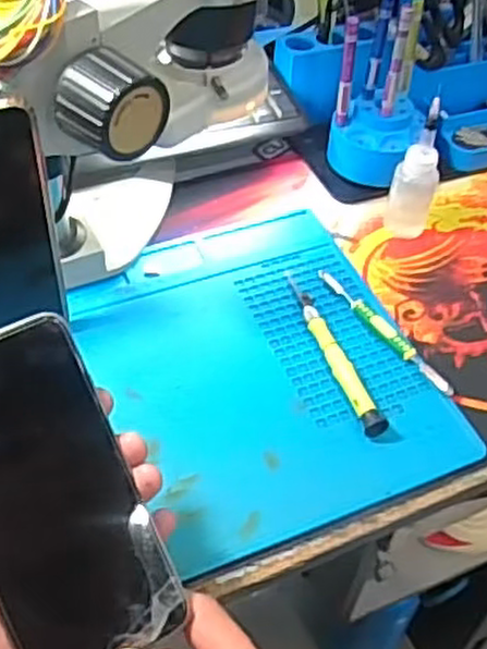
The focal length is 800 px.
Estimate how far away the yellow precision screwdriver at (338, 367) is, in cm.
50.2
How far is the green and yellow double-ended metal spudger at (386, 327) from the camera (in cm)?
51.9
